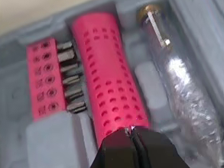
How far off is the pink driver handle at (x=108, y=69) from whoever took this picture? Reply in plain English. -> The pink driver handle at (x=108, y=69) sits 0.133 metres from the camera.
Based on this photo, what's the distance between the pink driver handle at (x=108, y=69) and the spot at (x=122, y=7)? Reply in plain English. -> The vector from the pink driver handle at (x=108, y=69) to the spot at (x=122, y=7) has a length of 0.038 metres.
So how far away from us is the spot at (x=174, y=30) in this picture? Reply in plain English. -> The camera's distance to the spot at (x=174, y=30) comes out to 0.143 metres.
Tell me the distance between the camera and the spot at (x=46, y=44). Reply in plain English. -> The spot at (x=46, y=44) has a depth from the camera of 0.156 metres.
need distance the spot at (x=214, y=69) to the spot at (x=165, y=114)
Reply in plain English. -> A straight line from the spot at (x=214, y=69) to the spot at (x=165, y=114) would be 0.026 metres long.
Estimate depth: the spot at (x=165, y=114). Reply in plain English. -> The depth of the spot at (x=165, y=114) is 0.122 metres.
